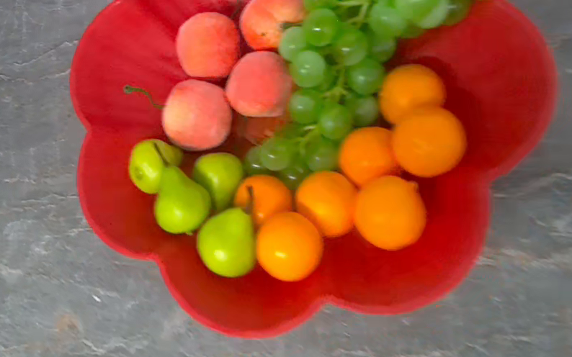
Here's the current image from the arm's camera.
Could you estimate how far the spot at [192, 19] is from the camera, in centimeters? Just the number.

28.9

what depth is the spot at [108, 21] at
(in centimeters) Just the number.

29.4

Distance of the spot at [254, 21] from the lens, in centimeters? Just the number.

28.3

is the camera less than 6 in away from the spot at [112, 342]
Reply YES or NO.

NO

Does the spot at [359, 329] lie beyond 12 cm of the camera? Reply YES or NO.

YES

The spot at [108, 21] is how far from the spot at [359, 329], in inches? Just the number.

9.0

